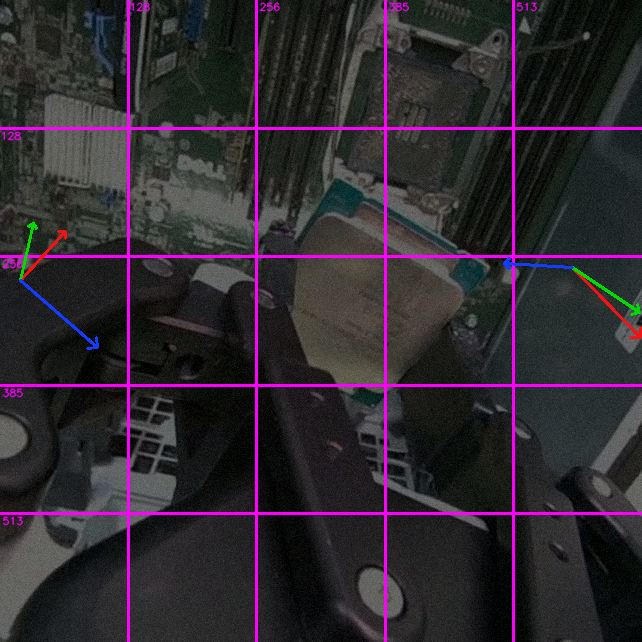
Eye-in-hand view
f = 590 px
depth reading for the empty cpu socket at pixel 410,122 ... 0.297 m
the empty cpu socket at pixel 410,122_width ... 0.048 m
